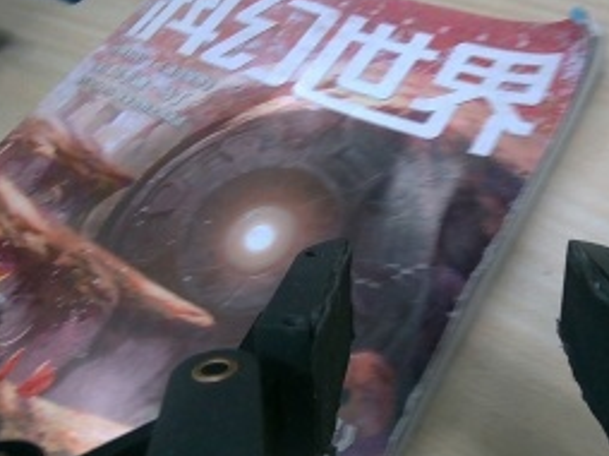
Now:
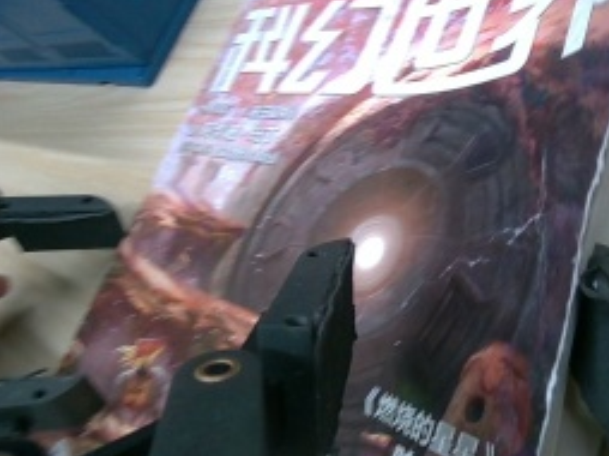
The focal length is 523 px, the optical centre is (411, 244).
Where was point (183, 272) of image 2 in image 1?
[52, 204]
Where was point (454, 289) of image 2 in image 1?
hidden
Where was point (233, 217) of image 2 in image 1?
[123, 164]
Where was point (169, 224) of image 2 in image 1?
[47, 153]
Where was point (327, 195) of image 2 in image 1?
[227, 172]
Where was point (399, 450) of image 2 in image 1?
hidden
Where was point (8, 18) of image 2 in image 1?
out of view
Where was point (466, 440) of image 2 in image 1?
hidden
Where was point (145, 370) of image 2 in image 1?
out of view
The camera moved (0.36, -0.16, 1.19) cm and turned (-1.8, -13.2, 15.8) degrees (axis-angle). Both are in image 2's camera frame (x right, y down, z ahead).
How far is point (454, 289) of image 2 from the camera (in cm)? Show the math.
In image 1: hidden, so can't triangulate
Estimated depth ≈ 10.2 cm
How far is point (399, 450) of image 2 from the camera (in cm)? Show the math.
In image 1: hidden, so can't triangulate
Estimated depth ≈ 11.0 cm
